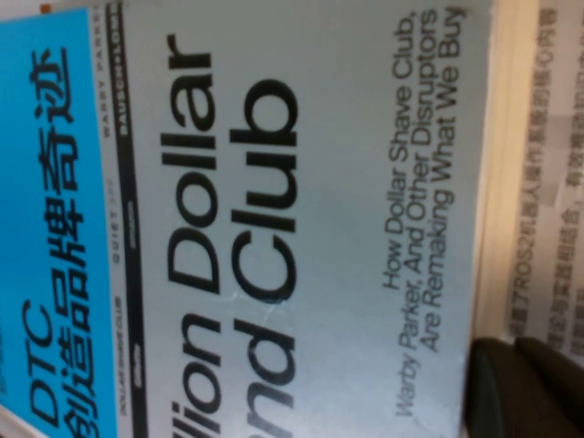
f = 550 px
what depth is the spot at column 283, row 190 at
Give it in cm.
12.4 centimeters
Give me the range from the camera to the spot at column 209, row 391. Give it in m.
0.148 meters
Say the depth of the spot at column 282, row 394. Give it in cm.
13.4 centimeters
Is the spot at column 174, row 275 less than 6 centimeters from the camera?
no
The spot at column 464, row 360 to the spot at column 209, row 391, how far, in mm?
71 millimeters
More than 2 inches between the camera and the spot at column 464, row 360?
yes
